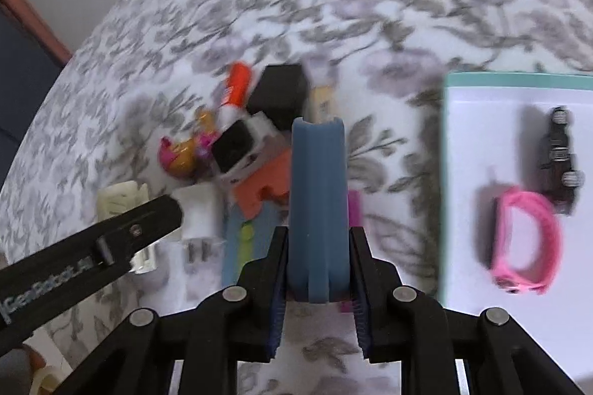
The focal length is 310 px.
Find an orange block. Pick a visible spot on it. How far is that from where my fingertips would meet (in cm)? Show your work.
Where the fingertips would meet: at (317, 239), depth ≈ 12.9 cm
Orange block: at (268, 182), depth ≈ 21.4 cm
Forward = object depth - fingertip depth = 21.4 - 12.9 = 8.5 cm
Right of the fingertips ≈ -3.3 cm
Down from the fingertips ≈ -1.7 cm
Straight-line distance = √(forward² + right² + down²) = √(8.5² + (-3.3)² + (-1.7)²) = 9.3 cm
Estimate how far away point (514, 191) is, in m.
0.158
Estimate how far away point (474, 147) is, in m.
0.197
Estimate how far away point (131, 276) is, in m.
0.232
